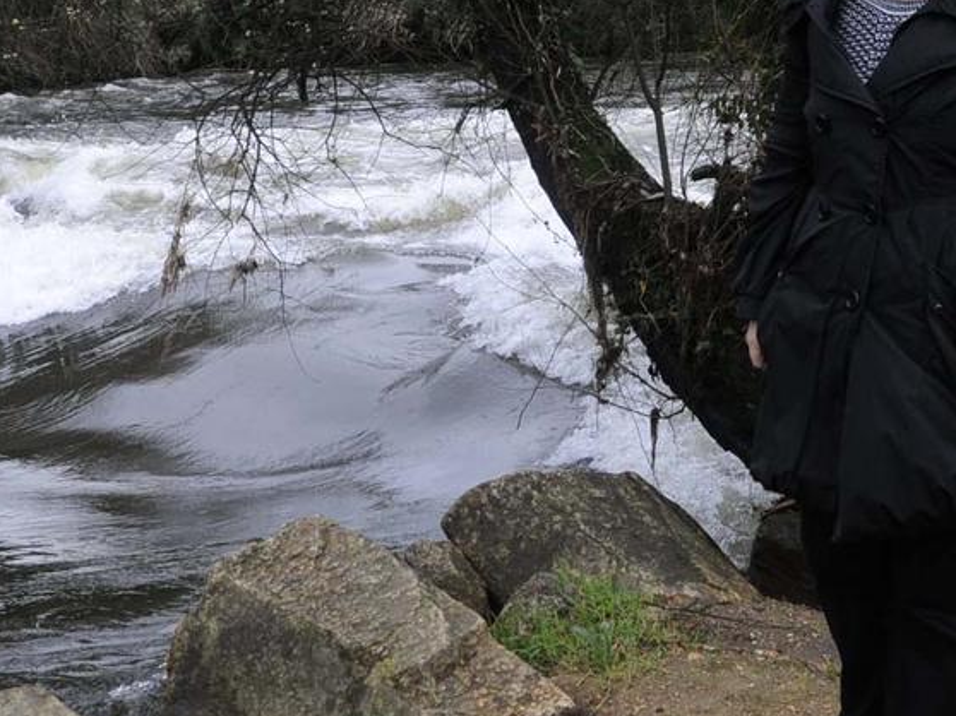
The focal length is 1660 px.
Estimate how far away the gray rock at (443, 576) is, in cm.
573.8
